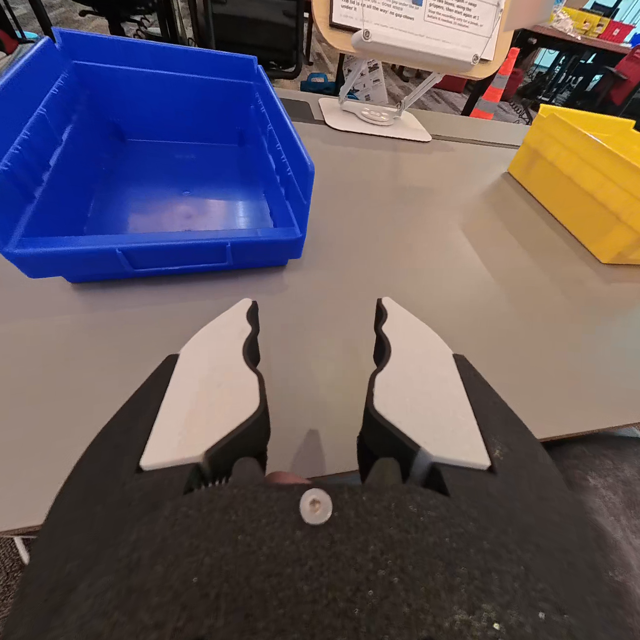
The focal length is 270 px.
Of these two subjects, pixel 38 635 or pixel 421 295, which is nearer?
pixel 38 635

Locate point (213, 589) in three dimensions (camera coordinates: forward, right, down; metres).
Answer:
(0.040, -0.016, 0.040)

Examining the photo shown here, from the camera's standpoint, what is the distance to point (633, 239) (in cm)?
34.1

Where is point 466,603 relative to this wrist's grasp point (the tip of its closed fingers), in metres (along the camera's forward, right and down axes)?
(-0.104, 0.023, 0.051)

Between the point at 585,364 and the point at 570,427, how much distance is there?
0.275 ft

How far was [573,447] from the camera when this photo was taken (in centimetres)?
22.6

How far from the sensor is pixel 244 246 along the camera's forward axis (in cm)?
22.2

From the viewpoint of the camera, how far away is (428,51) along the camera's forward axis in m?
0.411

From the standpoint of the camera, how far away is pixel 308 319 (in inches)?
9.61

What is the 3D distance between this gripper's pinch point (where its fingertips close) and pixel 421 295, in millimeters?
180

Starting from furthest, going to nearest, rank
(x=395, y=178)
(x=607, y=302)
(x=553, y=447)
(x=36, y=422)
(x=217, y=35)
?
(x=217, y=35) > (x=395, y=178) > (x=607, y=302) > (x=553, y=447) > (x=36, y=422)

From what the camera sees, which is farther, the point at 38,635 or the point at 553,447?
the point at 553,447

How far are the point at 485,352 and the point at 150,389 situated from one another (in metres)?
0.271

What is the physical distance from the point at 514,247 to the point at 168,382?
444mm

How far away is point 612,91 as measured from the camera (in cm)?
202.2

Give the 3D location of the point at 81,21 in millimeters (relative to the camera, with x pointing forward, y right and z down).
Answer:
(2765, -2453, -3074)

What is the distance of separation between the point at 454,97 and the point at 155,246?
464.1 cm

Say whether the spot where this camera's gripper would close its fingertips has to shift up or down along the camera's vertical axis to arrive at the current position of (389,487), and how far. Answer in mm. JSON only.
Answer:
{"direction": "down", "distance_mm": 42}

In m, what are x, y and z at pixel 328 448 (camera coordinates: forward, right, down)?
(0.184, 0.006, 0.088)

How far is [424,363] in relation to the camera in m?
0.086

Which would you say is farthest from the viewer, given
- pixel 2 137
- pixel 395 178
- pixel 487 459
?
pixel 395 178

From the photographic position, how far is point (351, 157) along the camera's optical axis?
45.4 cm

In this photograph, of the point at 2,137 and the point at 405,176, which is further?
the point at 405,176

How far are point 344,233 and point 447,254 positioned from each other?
0.434 feet

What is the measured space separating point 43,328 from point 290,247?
197mm

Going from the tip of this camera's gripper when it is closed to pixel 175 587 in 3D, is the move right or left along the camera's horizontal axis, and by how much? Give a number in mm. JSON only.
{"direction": "left", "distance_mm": 20}

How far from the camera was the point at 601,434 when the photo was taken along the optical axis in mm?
233
